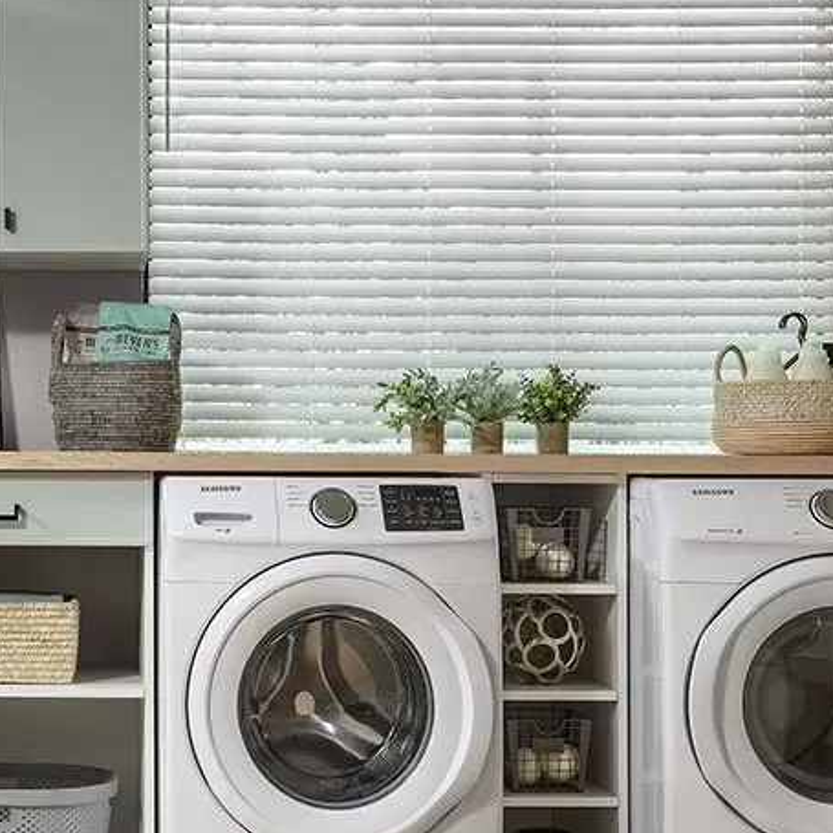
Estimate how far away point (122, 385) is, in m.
3.025
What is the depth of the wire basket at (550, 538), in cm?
299.6
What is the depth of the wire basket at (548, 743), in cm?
300.8
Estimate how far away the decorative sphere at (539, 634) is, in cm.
301.0
